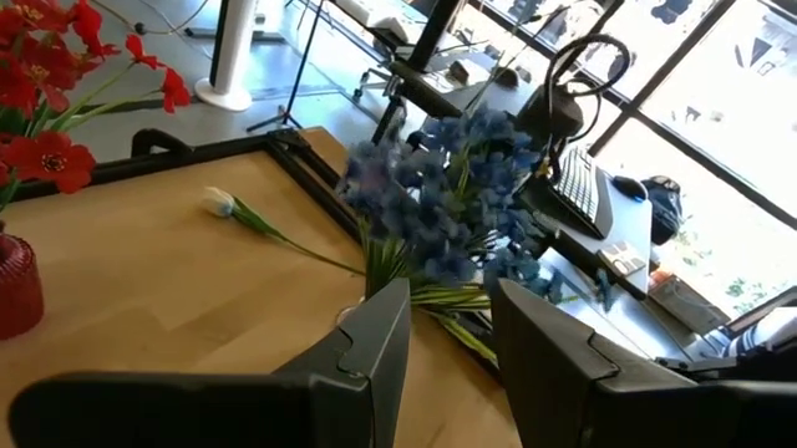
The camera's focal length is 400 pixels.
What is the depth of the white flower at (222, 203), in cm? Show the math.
Real size ≈ 4.4 cm
Opposite edges: (203, 197), (233, 207)
Size in pixels = sqrt((233 - 203)^2 + (207 - 197)^2) = 32 px
Distance = focal length * real size / size in pixels = 400 * 4.4 / 32 = 55.0 cm
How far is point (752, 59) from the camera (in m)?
2.632
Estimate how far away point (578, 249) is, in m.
0.923
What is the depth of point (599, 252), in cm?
93.1
